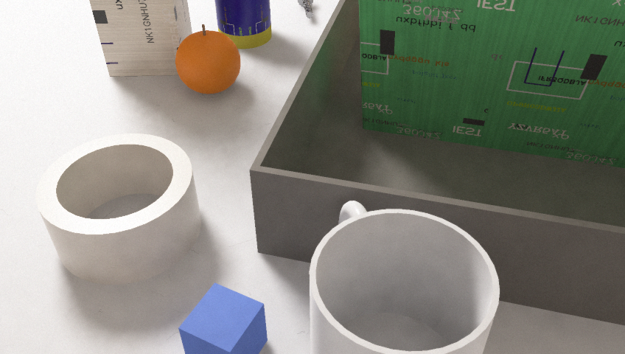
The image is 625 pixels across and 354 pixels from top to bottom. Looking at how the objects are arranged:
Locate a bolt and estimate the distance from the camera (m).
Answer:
(306,7), 0.670 m

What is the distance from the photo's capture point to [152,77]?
58.5 cm

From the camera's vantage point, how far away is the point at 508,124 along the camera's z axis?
460mm

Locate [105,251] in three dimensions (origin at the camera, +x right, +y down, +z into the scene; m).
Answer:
(-0.128, 0.046, 0.370)

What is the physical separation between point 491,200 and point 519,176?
38mm

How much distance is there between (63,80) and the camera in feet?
1.908

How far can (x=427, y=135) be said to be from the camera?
0.498 meters

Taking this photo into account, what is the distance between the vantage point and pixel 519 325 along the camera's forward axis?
365 millimetres

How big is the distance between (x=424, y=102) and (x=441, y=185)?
6.6 cm

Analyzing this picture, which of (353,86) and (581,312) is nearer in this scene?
(581,312)

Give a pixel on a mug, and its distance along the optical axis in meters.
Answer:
(400,286), 0.350 meters

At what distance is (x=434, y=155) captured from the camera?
486 mm

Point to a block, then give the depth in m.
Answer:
[225,324], 0.325 m

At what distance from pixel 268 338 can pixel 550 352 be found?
0.167 m

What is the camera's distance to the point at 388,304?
1.189ft

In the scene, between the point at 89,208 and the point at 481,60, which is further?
the point at 89,208

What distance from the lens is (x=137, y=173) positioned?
1.459 feet

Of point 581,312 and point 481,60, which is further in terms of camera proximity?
point 481,60

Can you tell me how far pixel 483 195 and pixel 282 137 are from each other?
160mm

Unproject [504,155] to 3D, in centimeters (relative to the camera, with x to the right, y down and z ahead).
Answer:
(15.6, -1.8, 48.5)
